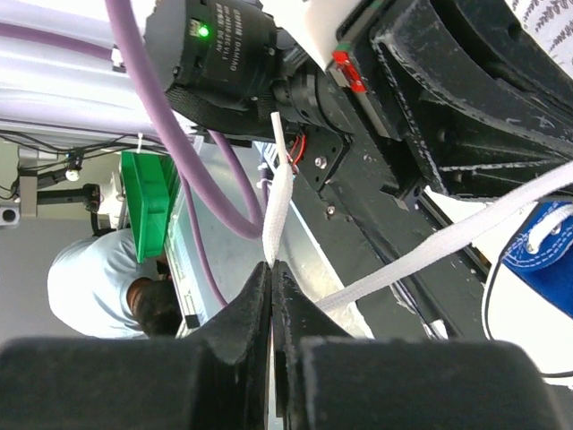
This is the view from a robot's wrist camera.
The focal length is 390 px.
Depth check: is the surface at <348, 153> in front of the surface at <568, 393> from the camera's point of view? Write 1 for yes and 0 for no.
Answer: 0
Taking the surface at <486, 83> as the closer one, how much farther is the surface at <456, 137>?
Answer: 32 millimetres
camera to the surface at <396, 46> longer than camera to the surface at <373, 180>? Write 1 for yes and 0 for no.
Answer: 0
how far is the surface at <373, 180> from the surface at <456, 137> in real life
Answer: 203 millimetres
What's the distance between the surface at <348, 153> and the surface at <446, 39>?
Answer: 267 millimetres
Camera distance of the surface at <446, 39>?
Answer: 146 millimetres
